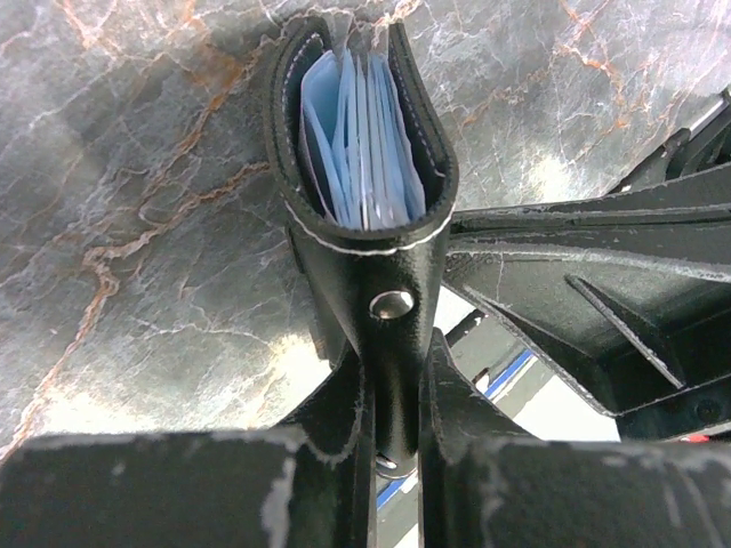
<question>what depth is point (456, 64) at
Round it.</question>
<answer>15 centimetres</answer>
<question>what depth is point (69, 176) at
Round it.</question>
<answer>10 centimetres</answer>
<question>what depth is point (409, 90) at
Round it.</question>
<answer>9 centimetres</answer>
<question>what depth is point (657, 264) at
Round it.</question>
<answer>11 centimetres</answer>
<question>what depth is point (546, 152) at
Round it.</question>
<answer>20 centimetres</answer>
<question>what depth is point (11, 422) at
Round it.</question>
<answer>11 centimetres</answer>
